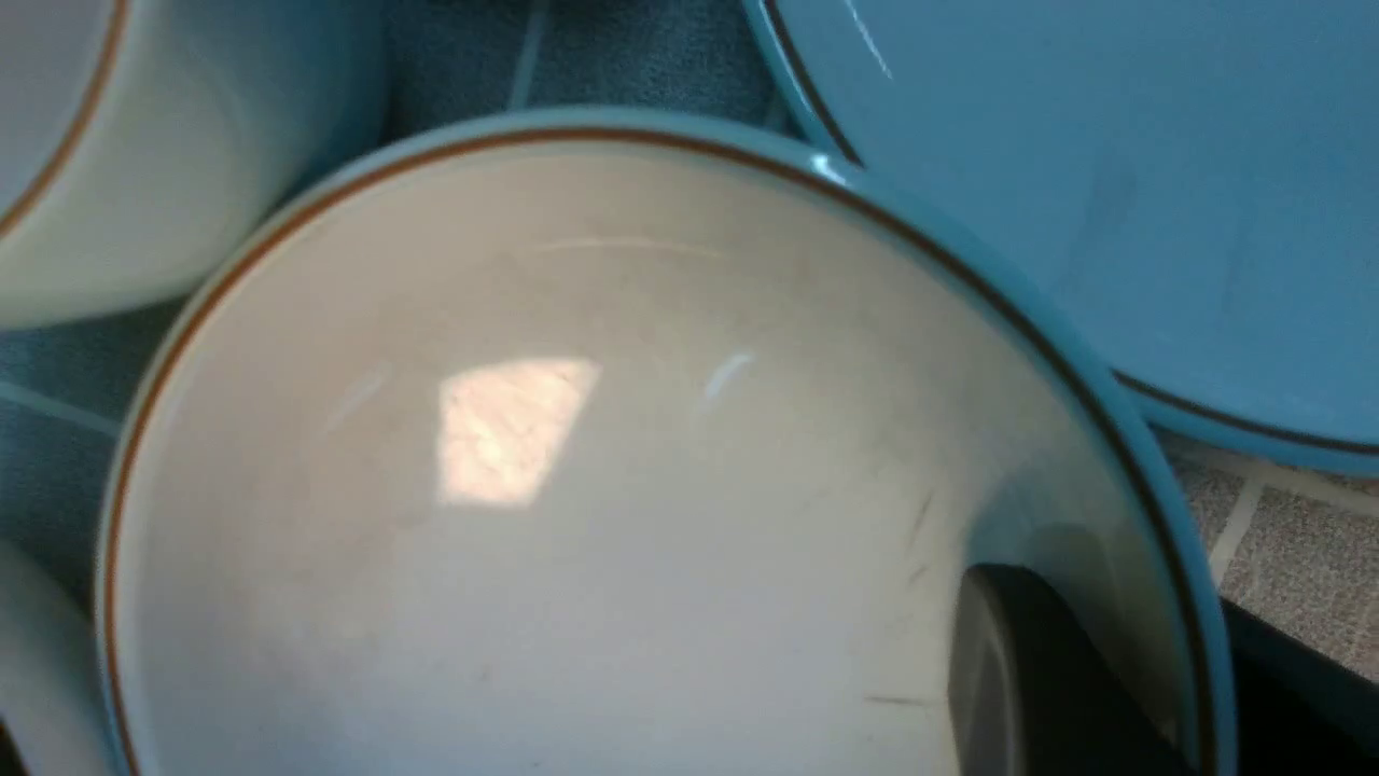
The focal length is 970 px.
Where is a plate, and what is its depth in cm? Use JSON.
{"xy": [606, 416], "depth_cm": 12.5}
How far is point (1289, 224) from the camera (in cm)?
11.7
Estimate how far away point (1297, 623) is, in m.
0.13
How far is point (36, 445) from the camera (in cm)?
15.1
